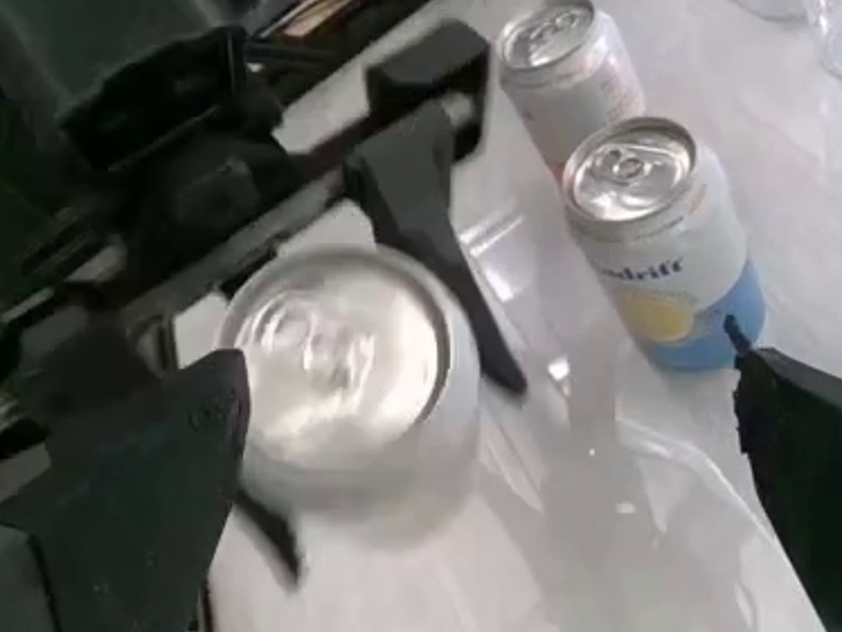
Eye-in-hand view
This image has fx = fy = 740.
1. Can you tell me the distance from the gripper's fingers to the silver-topped can located at x=651, y=214? Answer in cm.
About 18.6 centimetres.
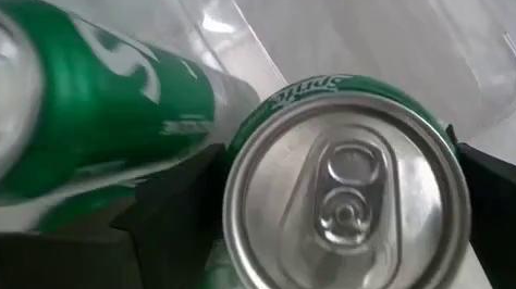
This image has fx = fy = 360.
2. Can you tell me the distance from the gripper's fingers to the green can located at x=84, y=105? Answer in cm.
About 7.5 centimetres.
